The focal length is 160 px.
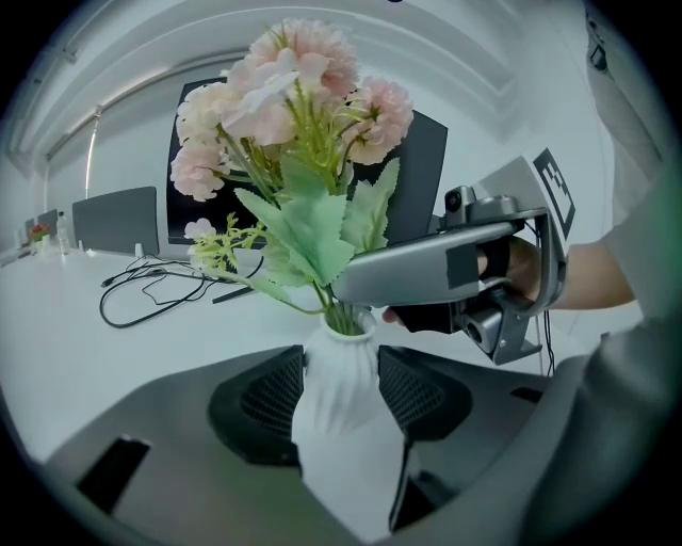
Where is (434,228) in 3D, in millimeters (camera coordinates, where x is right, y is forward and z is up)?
(330, 516, 152)

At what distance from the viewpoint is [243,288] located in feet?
1.078

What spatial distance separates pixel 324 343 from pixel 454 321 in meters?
0.118

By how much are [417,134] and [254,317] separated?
504 millimetres

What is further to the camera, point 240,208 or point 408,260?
point 240,208

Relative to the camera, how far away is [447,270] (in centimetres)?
6.1

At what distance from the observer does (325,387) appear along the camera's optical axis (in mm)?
92

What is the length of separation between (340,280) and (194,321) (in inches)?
11.65

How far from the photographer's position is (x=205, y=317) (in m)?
0.232

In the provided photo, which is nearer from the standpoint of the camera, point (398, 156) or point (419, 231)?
point (398, 156)

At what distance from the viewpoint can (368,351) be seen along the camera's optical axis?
9.4 cm

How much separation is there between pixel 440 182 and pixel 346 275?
28.13 inches

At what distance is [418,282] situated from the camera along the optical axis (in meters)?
0.067

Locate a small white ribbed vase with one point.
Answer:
(345, 416)

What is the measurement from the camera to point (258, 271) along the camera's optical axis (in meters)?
0.436

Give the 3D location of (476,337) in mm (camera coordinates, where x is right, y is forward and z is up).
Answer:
(100, 93, -49)

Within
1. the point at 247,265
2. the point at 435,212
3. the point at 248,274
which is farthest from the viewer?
the point at 435,212

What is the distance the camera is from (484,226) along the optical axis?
61 mm
